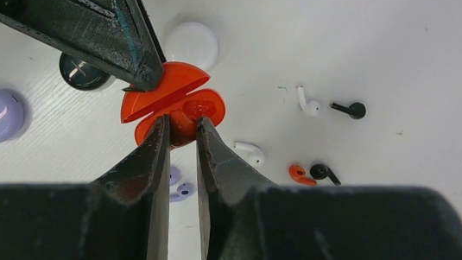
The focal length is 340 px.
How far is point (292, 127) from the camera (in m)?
0.327
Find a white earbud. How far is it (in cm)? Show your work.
Location: (311, 107)
Edges: (298, 94), (317, 113)
Size in the image = sqrt((317 - 298)^2 + (113 - 94)^2) = 27 px
Real size: about 2.5 cm
Depth = focal length * real size / size in the image = 340 * 2.5 / 27 = 31.5 cm
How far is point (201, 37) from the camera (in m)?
0.311
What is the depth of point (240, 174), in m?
0.084
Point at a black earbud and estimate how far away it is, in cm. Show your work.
Location: (320, 170)
Edges: (310, 169), (335, 176)
Size in the image = sqrt((335 - 310)^2 + (176 - 169)^2) = 26 px
Real size: about 2.6 cm
Depth = focal length * real size / size in the image = 340 * 2.6 / 26 = 34.0 cm
